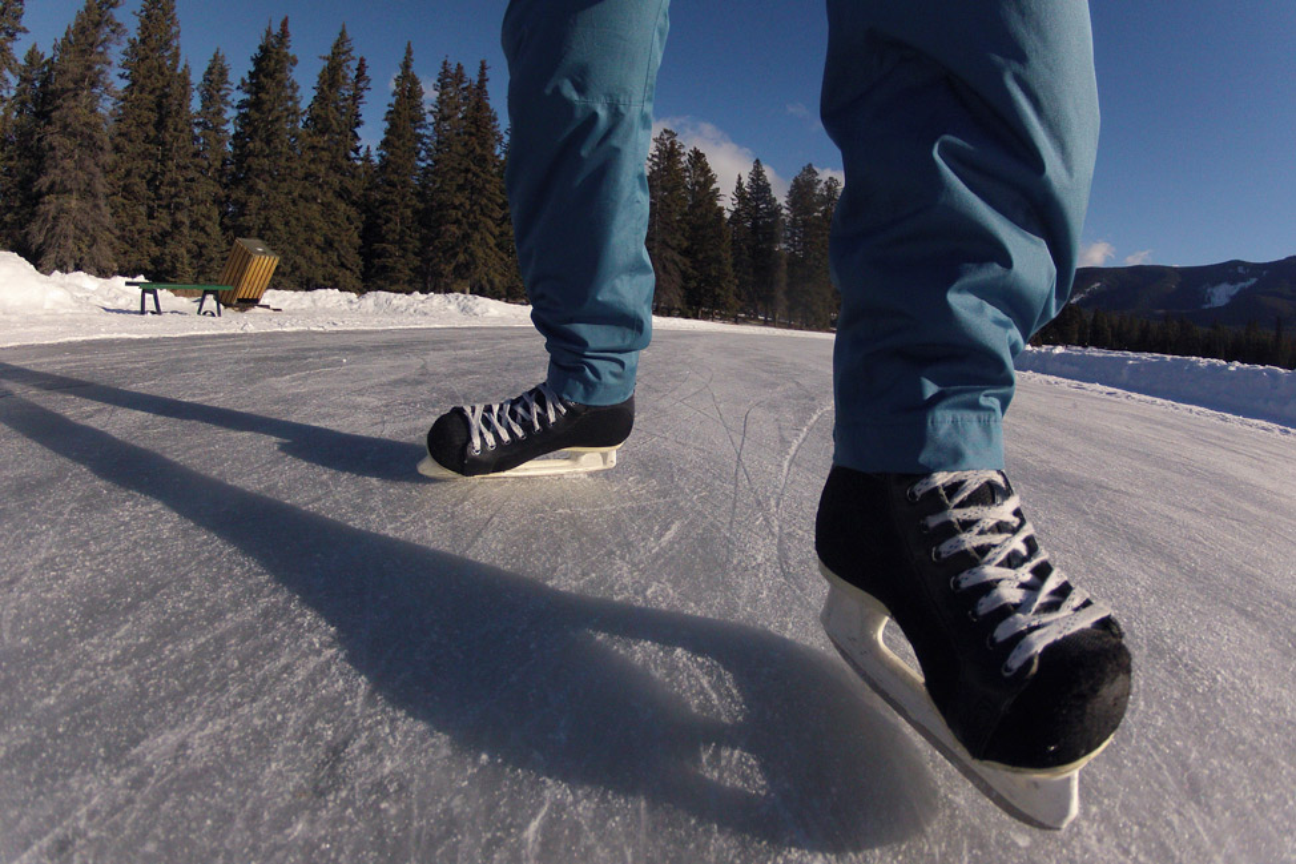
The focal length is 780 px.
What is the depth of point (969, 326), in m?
0.534
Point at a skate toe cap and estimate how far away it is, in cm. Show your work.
Pixel: (1066, 703)
Opposite edges: (1011, 764), (1122, 641)
Size in the image = √((1122 − 1011)² + (764 − 641)²) = 166 px
True size ≈ 9.2 cm
Depth = focal length × true size / size in the image = 780 × 9.2 / 166 = 43.2 cm
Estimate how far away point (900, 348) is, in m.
0.555
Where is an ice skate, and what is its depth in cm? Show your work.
Pixel: (973, 633)
Opposite edges: (842, 467), (1077, 811)
Size in the image = √((1077 − 842)² + (811 − 467)²) = 417 px
True size ≈ 25.9 cm
Depth = focal length × true size / size in the image = 780 × 25.9 / 417 = 48.4 cm
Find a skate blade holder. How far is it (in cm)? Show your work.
Pixel: (924, 716)
Opposite edges: (820, 567), (1065, 826)
Size in the image = √((1065 − 820)² + (826 − 567)²) = 357 px
True size ≈ 22.9 cm
Depth = focal length × true size / size in the image = 780 × 22.9 / 357 = 50.0 cm
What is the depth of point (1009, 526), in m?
0.519
